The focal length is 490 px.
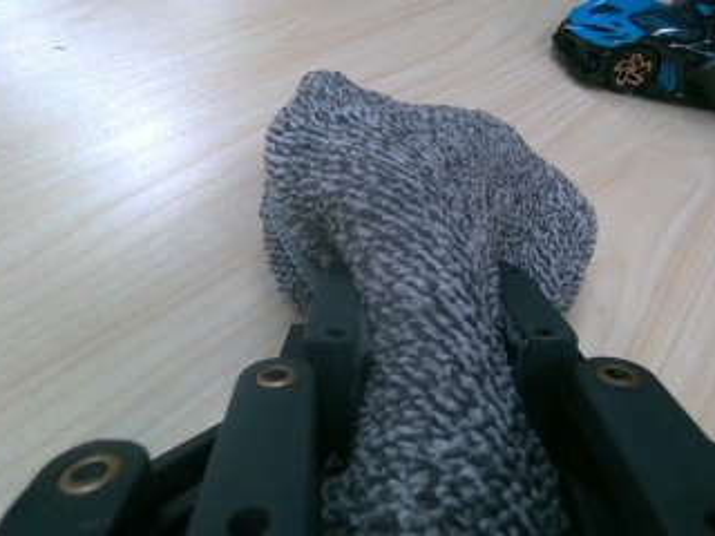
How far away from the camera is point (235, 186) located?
0.173 meters

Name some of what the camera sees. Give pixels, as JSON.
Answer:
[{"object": "speckled grey knitted sock", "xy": [425, 244]}]

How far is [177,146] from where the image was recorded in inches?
7.20

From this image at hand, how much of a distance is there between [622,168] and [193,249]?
0.586 feet

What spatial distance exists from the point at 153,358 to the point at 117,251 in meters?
0.040

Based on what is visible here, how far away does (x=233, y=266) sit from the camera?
5.95 inches

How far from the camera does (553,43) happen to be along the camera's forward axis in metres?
0.257

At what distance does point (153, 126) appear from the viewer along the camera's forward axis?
188 mm

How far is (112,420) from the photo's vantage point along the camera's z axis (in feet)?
0.391

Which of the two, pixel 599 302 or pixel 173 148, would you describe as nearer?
pixel 599 302

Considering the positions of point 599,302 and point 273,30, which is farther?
point 273,30

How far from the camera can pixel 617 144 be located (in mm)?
217

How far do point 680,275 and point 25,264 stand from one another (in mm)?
214

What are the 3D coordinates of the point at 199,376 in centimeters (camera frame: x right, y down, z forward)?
(-4.1, 2.8, 12.9)

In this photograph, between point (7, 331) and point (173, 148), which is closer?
point (7, 331)

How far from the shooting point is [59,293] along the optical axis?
13.9 centimetres

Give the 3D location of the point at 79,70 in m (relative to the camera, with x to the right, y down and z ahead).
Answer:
(-0.116, -0.083, 0.206)

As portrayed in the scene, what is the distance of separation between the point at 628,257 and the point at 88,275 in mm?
180
